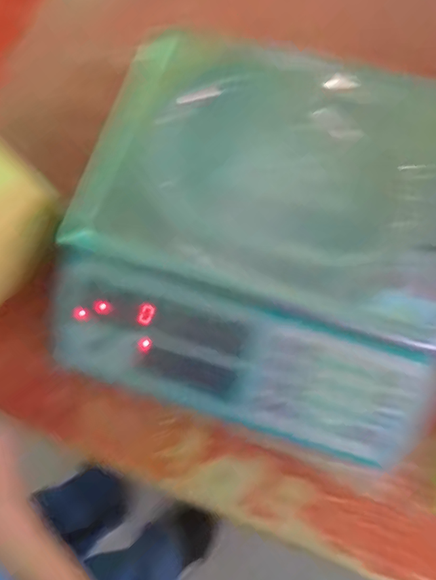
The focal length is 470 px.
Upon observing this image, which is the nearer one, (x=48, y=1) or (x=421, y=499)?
(x=421, y=499)

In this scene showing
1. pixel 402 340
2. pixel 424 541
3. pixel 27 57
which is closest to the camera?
pixel 402 340

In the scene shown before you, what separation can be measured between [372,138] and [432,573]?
34.5 centimetres

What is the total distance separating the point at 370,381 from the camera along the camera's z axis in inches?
14.20

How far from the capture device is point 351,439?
0.38m

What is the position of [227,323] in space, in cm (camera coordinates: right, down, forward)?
(0.8, 2.6, 36.8)

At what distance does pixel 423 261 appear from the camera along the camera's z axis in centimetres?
34.9

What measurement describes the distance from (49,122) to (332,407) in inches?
18.48

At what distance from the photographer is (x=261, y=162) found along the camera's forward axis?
37.0 centimetres

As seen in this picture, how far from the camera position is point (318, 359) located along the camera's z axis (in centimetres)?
36.5

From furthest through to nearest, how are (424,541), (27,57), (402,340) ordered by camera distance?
(27,57) > (424,541) > (402,340)

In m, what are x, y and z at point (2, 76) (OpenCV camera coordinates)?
(-0.248, -0.246, 0.529)

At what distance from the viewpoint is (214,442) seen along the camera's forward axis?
1.362ft

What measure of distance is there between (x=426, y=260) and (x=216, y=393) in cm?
19.4

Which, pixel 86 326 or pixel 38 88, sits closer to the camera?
pixel 86 326

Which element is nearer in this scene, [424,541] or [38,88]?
[424,541]

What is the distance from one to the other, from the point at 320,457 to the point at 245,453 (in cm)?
6.3

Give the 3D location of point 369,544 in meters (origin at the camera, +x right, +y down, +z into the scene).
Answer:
(0.123, 0.206, 0.392)

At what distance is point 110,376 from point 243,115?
0.24 meters

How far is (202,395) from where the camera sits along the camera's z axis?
1.291ft

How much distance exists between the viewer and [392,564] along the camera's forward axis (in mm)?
386

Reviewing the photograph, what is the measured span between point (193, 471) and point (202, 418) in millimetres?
43

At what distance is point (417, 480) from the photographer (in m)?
0.40
